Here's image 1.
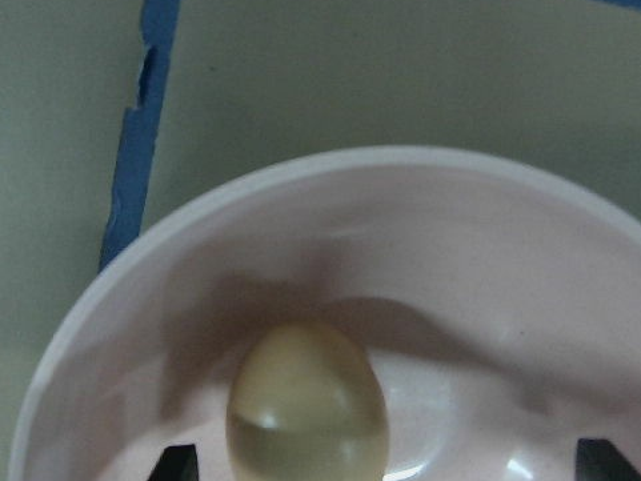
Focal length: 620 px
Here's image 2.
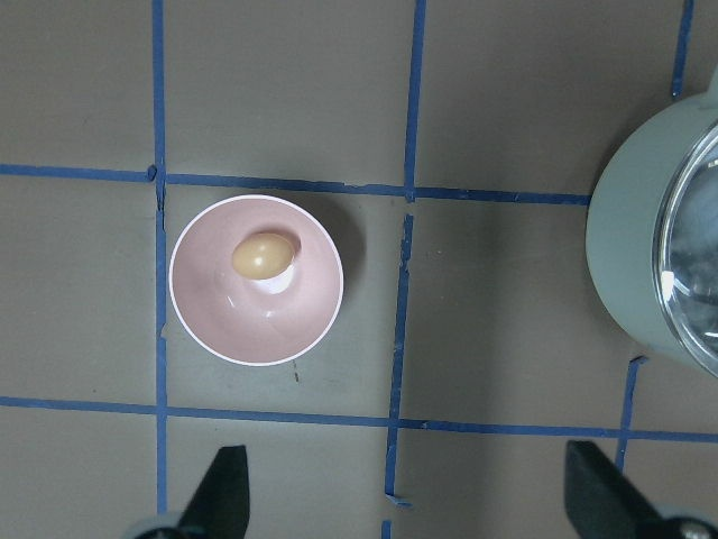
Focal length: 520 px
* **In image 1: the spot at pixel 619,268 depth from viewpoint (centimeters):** 12
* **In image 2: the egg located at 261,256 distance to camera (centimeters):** 47
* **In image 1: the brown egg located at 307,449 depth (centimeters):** 15
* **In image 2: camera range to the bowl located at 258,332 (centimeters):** 49
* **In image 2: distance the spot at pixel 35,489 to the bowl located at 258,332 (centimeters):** 31
